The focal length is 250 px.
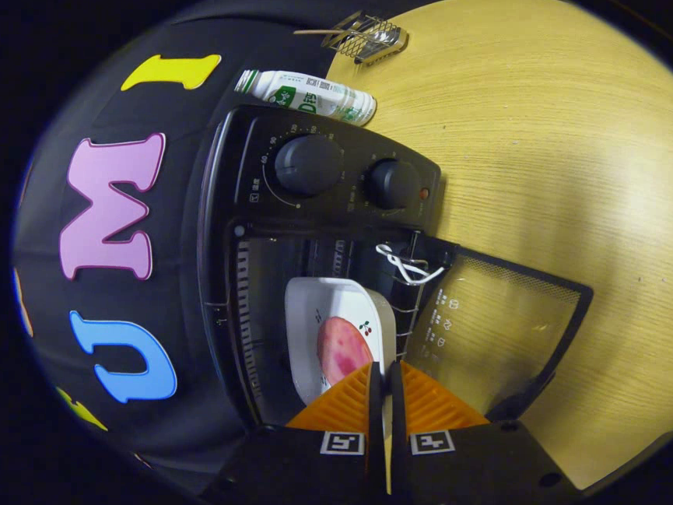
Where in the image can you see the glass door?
(499, 338)

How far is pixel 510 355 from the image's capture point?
0.542 ft

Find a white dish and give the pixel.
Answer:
(320, 307)

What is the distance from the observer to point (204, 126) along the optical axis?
49.7 centimetres

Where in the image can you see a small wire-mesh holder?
(367, 36)

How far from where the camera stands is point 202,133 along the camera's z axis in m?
0.500

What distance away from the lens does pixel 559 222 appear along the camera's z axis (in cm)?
13.4

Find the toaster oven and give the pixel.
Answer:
(320, 267)

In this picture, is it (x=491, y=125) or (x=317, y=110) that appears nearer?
(x=491, y=125)

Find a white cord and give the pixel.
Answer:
(408, 272)

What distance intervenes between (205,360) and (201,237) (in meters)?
0.654

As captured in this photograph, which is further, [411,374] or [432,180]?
[432,180]

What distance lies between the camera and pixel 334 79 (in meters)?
0.409

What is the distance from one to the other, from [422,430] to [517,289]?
15.8 centimetres

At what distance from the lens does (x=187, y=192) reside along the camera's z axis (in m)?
0.518

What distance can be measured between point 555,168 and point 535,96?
8.6cm

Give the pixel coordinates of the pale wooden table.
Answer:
[624, 205]

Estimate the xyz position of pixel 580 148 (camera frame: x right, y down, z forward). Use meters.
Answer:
(0.175, -0.097, 0.109)

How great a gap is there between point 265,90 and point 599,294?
0.403 m

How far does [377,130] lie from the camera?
0.301 metres

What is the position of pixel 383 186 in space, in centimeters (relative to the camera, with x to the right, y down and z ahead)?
(2.9, -4.9, 15.7)

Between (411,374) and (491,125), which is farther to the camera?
(491,125)

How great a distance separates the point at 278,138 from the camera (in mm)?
125
